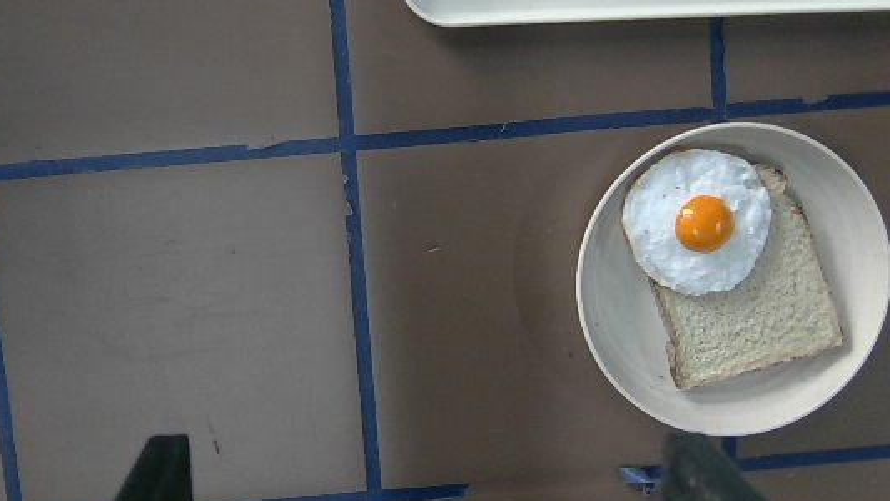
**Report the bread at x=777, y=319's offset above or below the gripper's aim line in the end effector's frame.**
Down: 7.0 centimetres.

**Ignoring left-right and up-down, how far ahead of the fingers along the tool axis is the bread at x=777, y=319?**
About 32.5 centimetres.

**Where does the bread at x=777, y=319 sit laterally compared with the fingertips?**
Right: 24.9 centimetres.

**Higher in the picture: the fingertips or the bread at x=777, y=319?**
The bread at x=777, y=319.

